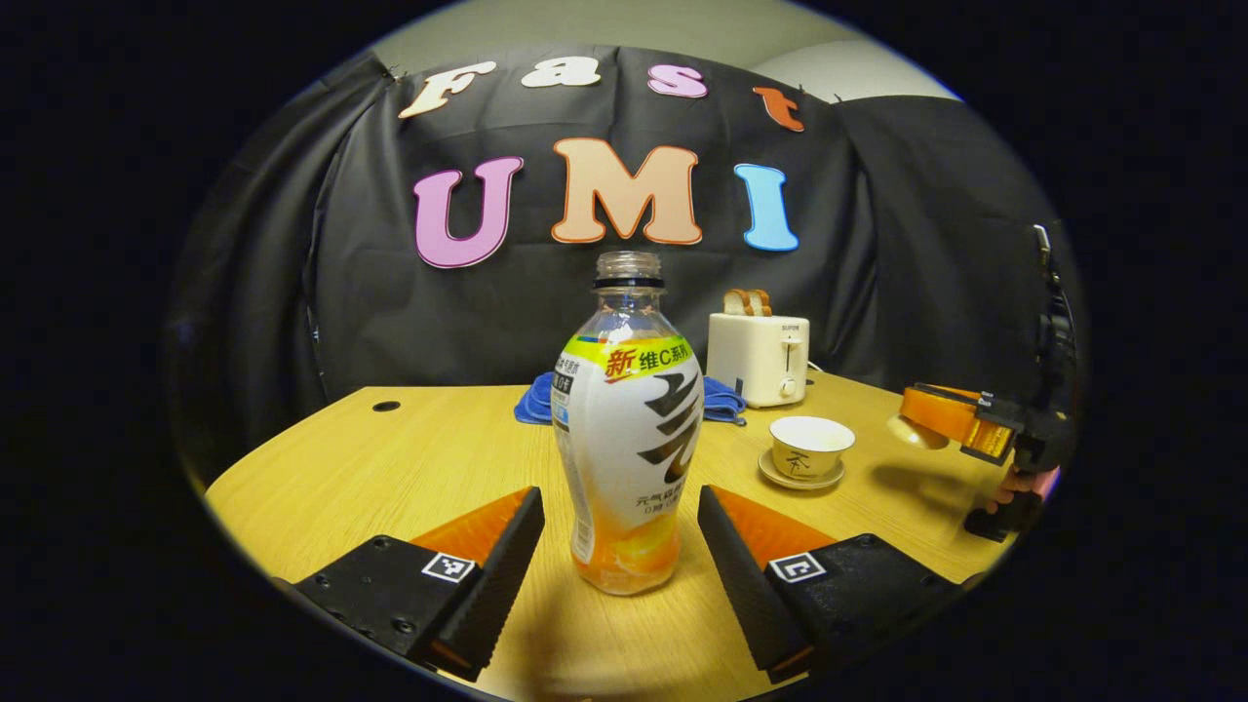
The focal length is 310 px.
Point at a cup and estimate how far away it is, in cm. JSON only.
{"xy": [799, 464], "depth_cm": 24.7}
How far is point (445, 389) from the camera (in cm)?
62.3
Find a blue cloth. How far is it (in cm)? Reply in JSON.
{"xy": [725, 403], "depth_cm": 47.2}
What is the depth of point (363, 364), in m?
0.614
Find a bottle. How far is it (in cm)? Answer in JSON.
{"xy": [626, 386], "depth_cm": 11.1}
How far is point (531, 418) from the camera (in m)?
0.461
